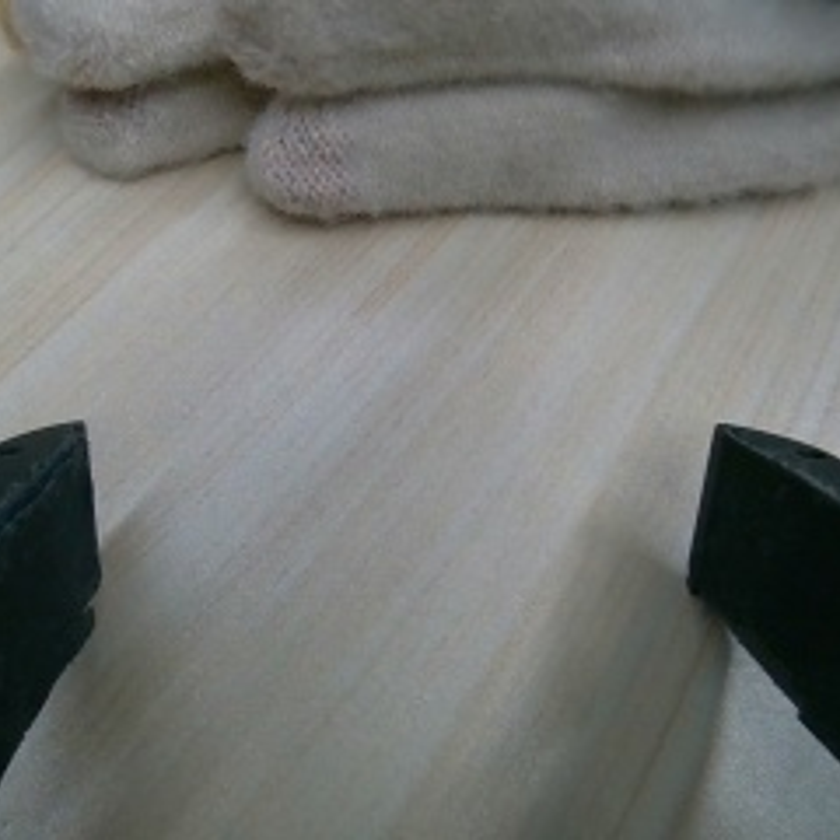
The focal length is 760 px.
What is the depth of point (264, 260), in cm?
12.8
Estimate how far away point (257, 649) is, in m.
0.10
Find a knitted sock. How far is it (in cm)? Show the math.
Pixel: (502, 148)
Edge pixels: (658, 96), (664, 201)
Apparent size = √((664 − 658)² + (201 − 96)²) = 105 px
Real size ≈ 1.8 cm
Distance from the camera = focal length × real size ÷ apparent size = 760 × 1.8 ÷ 105 = 13.0 cm
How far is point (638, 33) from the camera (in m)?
0.12
